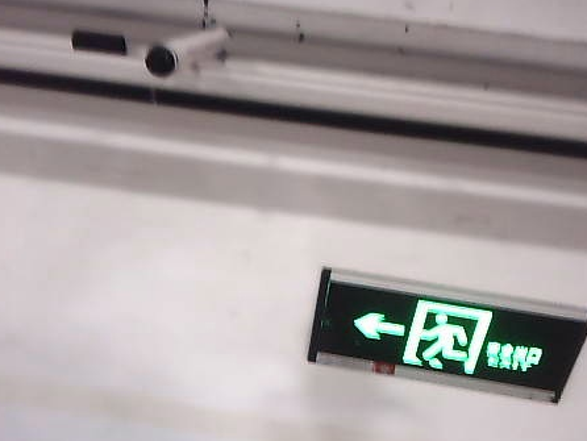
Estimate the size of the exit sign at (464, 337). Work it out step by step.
Real span ≈ 36.8 cm
Opposite edges: (315, 313), (576, 356)
Span in pixels = √((576 - 315)² + (356 - 313)²) = 265 px
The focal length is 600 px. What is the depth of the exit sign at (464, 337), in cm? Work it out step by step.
Distance from the camera = focal length · real span / span in pixels = 600 · 36.8 / 265 = 83.3 cm
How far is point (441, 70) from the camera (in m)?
0.40
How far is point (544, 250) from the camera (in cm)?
76.6
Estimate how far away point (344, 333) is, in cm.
87.0
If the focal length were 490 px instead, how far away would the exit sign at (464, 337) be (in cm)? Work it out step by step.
Distance from the camera = focal length · real span / span in pixels = 490 · 36.8 / 265 = 68.0 cm
